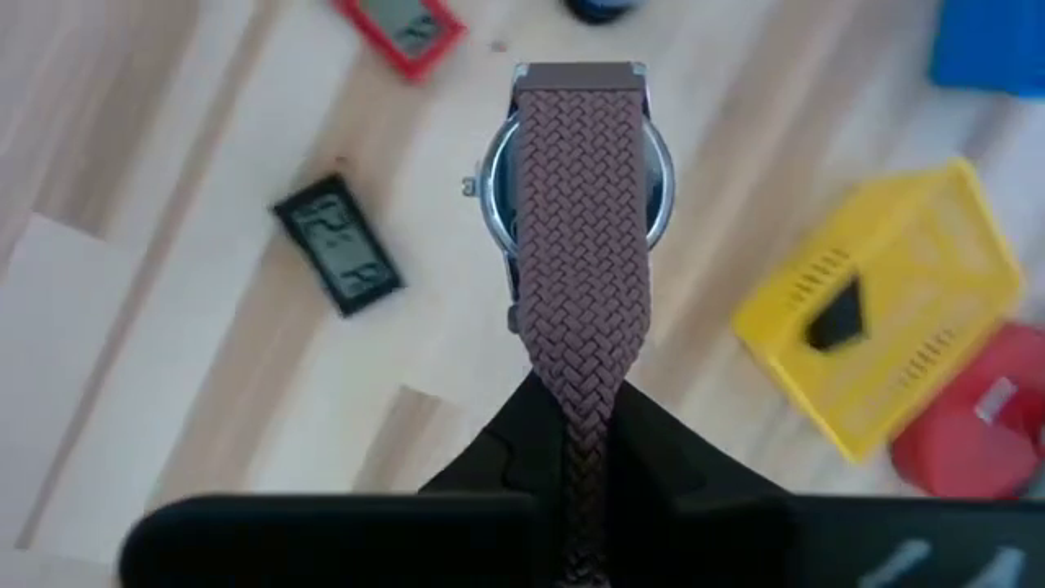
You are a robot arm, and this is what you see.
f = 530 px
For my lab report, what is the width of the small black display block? 30 mm
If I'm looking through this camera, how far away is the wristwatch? 92 mm
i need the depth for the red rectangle 234 mm
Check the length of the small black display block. 61 mm
